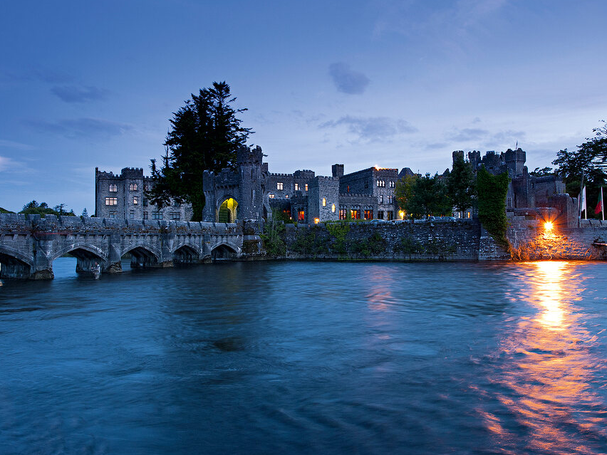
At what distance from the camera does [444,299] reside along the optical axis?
18.3m

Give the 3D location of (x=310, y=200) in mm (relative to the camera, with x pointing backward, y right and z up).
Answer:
(-65606, 1079, 4084)

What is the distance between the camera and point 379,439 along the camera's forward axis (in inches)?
230

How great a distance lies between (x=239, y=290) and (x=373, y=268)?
14.9m

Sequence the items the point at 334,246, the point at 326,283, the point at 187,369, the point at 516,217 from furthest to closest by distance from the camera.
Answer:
the point at 334,246 → the point at 516,217 → the point at 326,283 → the point at 187,369

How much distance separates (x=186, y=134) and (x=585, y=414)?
4343 centimetres

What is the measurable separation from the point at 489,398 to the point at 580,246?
114ft

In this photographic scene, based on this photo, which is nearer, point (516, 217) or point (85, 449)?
point (85, 449)

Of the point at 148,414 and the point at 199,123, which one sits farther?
the point at 199,123

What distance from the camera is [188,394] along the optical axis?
24.8 ft

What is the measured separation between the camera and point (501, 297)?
18293mm

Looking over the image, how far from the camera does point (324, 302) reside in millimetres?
18240

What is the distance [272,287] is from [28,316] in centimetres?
1167

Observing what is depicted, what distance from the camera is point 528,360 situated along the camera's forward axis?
31.0ft

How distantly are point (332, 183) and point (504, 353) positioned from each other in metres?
57.6

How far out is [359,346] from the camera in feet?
35.6

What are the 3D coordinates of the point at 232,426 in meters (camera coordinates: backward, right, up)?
(-6.30, -1.04, -2.89)

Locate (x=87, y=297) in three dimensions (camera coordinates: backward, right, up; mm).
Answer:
(-18670, -9371, -3063)

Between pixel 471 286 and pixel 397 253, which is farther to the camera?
pixel 397 253

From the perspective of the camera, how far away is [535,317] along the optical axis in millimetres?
14292

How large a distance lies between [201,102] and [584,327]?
40.3 m

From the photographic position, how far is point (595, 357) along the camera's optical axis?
380 inches

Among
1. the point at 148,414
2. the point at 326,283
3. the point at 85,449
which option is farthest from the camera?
the point at 326,283
